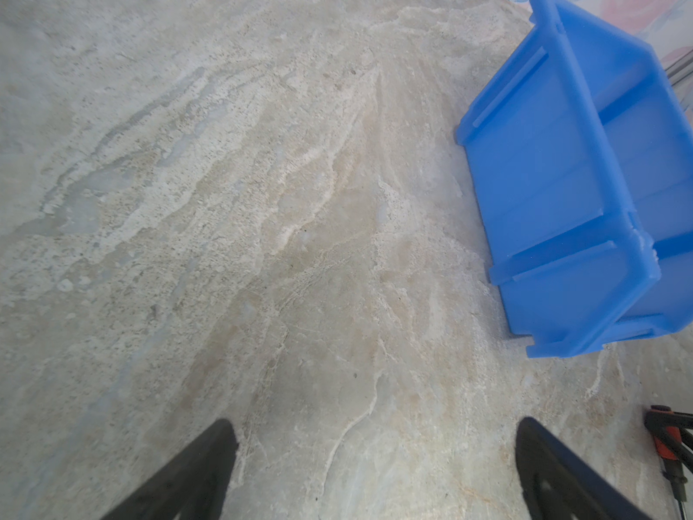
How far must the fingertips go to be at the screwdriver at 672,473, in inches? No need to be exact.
14in.
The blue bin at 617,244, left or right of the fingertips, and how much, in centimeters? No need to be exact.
Right: 14cm.
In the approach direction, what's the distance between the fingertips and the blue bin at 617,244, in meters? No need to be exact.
0.09m.
